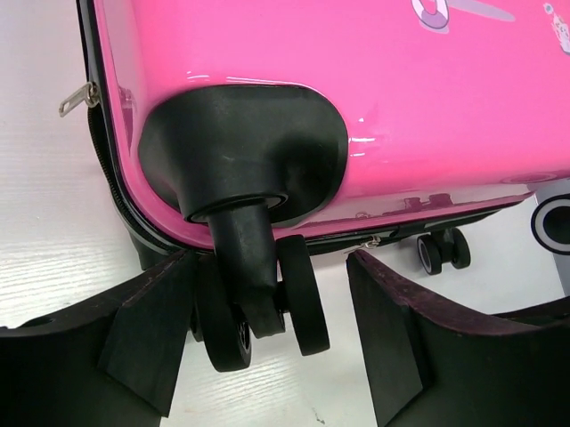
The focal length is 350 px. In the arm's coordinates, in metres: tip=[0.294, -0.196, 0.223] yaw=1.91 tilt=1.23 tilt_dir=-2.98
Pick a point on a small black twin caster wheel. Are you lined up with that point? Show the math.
Small black twin caster wheel: pixel (440, 248)
Going straight down, the gripper lands at: (274, 249)
Error right in the image ≈ 0.305 m
Error up in the image ≈ 0.053 m
Image right, in the arm's axes = (cos(yaw), sin(yaw)) = (cos(1.91), sin(1.91)) = (-0.333, 0.943)
Image up, in the arm's axes = (-sin(yaw), cos(yaw)) = (-0.943, -0.333)
Move = error right * image right + error up * image up = 0.305 * (-0.333, 0.943) + 0.053 * (-0.943, -0.333) = (-0.152, 0.270) m
New position = tip + move = (0.294, -0.196) + (-0.152, 0.270) = (0.142, 0.074) m
Length of the move = sqrt((-0.152)^2 + 0.270^2) = 0.310 m
Lined up (within 0.02 m)? 0.310 >= 0.02, so no
